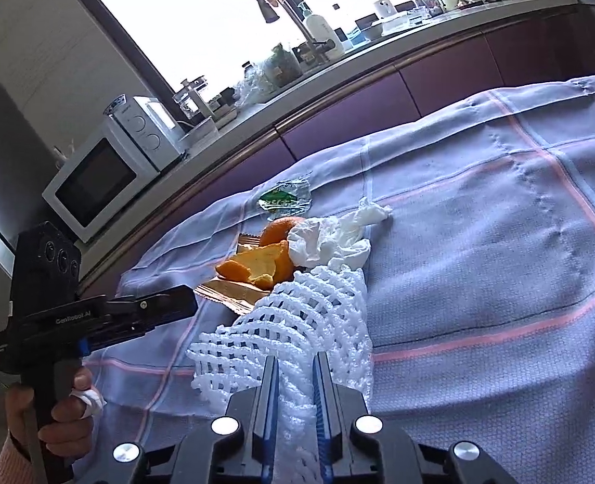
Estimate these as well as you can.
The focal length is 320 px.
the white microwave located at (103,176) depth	837 millimeters.
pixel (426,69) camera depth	684 millimeters.
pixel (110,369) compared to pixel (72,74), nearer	Pixel (110,369).
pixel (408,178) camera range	270 millimeters.
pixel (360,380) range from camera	131 millimeters.
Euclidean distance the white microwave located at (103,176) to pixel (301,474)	995 millimeters.
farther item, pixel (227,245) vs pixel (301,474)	Pixel (227,245).
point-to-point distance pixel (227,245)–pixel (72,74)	1254 millimeters.
